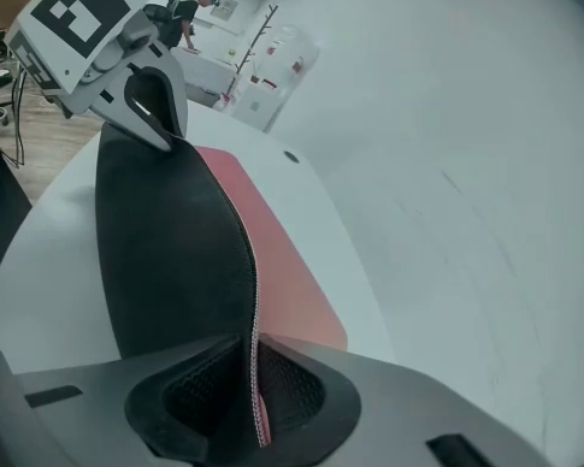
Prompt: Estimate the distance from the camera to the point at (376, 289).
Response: Maybe 54.9 centimetres.

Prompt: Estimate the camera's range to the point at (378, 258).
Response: Maybe 56.7 centimetres.

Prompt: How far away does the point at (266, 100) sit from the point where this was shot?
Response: 107.4 centimetres, roughly.

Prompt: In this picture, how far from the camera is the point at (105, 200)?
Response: Roughly 13.3 centimetres from the viewpoint.

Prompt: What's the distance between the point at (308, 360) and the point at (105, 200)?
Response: roughly 23.5 centimetres

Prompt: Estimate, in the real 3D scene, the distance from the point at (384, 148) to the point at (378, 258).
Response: About 37.5 centimetres apart.

